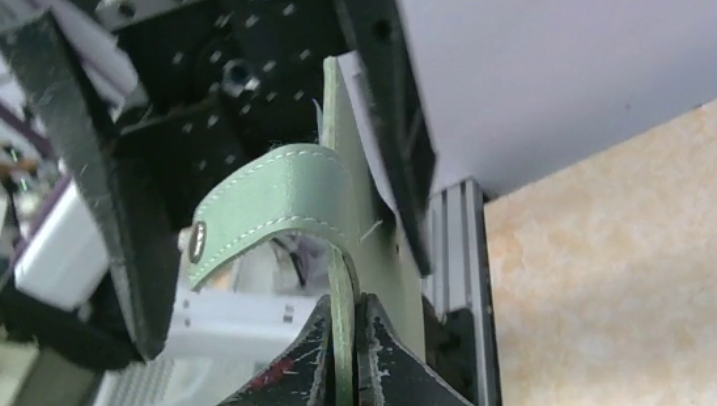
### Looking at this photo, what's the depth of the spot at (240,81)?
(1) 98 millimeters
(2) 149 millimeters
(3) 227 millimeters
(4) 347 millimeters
3

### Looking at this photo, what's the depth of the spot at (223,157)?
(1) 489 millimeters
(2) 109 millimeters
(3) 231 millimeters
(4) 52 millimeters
3

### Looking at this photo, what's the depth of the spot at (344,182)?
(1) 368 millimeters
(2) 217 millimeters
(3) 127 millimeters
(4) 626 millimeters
3

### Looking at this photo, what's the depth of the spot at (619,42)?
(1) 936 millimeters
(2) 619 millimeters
2

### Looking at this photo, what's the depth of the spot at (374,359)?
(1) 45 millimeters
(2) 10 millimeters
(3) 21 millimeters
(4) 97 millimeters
4

